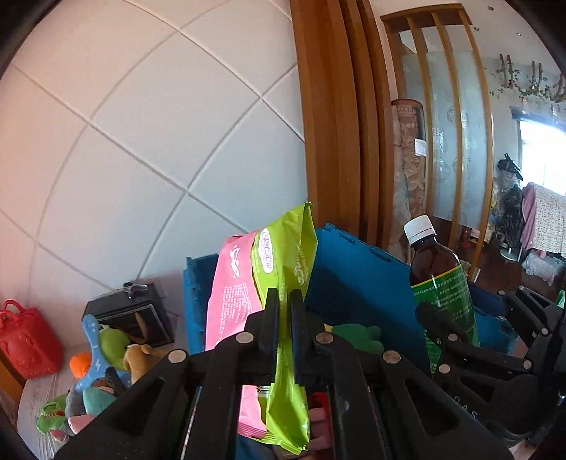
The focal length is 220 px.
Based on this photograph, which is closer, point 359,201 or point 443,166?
point 359,201

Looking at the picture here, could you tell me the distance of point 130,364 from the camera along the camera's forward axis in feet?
1.174

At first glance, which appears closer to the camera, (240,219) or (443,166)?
(240,219)

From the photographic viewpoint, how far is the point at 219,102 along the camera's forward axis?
0.599 metres

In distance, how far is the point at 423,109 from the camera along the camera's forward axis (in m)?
0.999

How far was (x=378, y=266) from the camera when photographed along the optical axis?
0.450m

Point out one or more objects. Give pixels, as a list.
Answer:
- desk (35, 407)
- red bag (27, 340)
- green wipes pack (287, 269)

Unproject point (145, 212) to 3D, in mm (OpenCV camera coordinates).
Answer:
(-430, -82, 586)

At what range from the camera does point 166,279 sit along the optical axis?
67.8 centimetres

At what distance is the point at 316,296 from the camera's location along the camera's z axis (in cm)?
68.7

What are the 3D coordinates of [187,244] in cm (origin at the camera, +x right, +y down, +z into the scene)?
(-32.3, 1.9, 69.2)

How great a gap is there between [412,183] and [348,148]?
56.3 cm

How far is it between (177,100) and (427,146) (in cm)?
130.0

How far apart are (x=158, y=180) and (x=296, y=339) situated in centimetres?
67.1

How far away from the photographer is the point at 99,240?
0.514 m

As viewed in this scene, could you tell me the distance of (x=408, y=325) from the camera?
372mm

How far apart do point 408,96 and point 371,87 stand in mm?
697

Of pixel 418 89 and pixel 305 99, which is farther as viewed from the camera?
pixel 418 89
